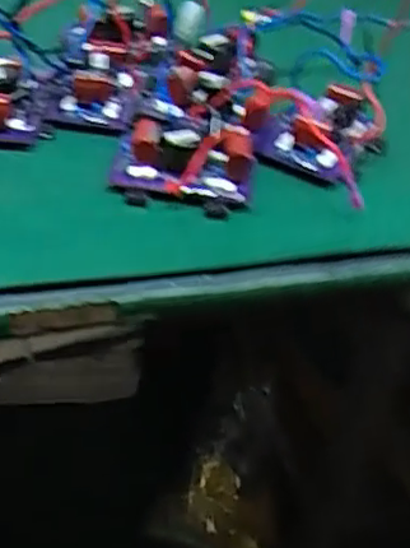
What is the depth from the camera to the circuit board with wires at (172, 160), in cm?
51.2
